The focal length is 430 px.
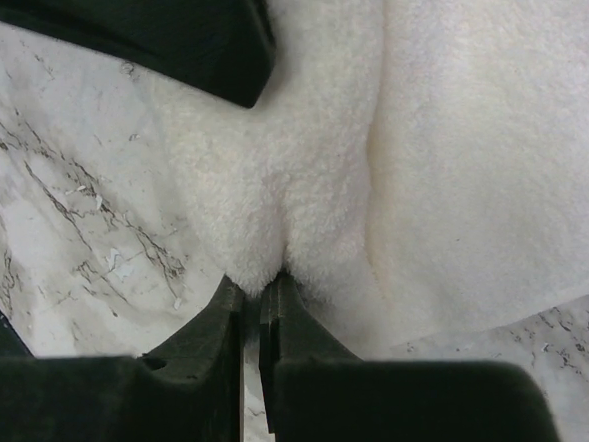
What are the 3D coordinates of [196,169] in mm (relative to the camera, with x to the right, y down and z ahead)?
(-27, -14, 119)

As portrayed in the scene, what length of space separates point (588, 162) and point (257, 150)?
9.4 cm

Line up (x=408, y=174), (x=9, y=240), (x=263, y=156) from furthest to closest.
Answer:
(x=9, y=240)
(x=408, y=174)
(x=263, y=156)

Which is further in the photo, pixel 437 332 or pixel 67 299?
pixel 67 299

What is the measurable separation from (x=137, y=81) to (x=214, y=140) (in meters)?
0.064

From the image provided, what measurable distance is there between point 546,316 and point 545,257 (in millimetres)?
23

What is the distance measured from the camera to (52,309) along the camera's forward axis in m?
0.212

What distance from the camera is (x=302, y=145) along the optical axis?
0.120 m

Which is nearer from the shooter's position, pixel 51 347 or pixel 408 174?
pixel 408 174

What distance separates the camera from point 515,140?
5.07 inches

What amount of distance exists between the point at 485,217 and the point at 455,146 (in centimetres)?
2.5

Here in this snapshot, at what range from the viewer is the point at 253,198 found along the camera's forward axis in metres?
0.119

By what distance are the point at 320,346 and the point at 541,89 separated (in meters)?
0.097

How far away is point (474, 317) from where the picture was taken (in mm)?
150

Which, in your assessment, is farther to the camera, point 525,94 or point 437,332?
point 437,332

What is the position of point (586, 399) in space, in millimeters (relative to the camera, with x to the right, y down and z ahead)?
(101, 62, 151)

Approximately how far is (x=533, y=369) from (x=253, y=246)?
11.1 cm

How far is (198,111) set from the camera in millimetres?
115

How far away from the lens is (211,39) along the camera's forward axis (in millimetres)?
88

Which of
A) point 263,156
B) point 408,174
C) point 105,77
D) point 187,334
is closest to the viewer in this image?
point 187,334

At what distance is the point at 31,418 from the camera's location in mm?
30

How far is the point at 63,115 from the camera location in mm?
173

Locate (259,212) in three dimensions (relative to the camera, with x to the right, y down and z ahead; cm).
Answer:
(-1.0, -0.2, 12.0)
